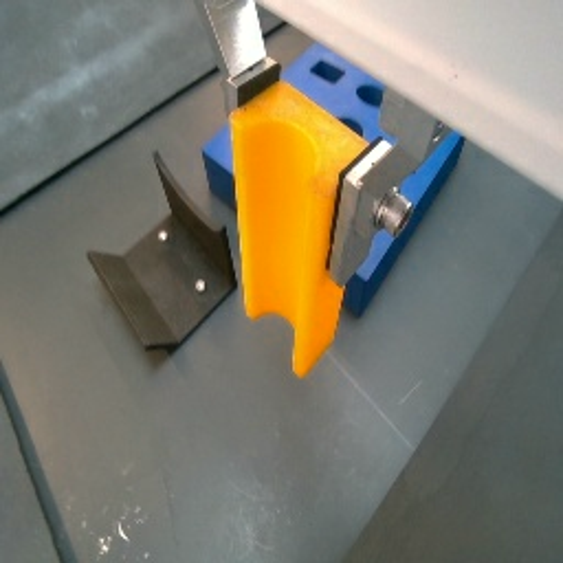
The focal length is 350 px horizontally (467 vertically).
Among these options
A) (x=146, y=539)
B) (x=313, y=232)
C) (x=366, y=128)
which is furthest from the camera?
(x=366, y=128)

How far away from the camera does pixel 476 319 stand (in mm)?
341

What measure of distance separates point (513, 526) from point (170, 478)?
0.248m

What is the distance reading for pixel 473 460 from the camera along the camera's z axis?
0.244 meters

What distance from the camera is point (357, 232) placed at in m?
0.113

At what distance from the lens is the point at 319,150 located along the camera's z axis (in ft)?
0.397

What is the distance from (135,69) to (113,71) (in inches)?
1.21

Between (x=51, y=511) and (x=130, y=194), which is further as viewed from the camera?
(x=130, y=194)

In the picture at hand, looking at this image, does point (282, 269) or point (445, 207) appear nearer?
point (282, 269)

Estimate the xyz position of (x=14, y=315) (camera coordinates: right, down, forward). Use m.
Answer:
(-0.288, 0.026, 0.377)

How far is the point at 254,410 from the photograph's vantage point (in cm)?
31.5

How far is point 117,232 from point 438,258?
0.377 metres

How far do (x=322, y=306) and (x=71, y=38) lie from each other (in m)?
0.517

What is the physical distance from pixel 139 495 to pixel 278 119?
26.6 cm

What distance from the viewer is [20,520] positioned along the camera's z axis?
0.266m

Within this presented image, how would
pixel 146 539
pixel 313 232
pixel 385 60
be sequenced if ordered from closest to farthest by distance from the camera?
1. pixel 385 60
2. pixel 313 232
3. pixel 146 539

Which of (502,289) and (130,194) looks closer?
(502,289)

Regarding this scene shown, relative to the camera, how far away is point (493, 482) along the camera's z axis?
0.736 feet

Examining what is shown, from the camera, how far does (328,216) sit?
11.5 centimetres

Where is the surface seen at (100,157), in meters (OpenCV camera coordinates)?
(-0.250, -0.135, 0.488)

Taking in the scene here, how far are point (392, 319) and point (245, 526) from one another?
19.9 centimetres

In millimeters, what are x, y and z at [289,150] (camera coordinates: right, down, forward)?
(6, -39, 135)

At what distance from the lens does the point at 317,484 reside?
0.931 feet
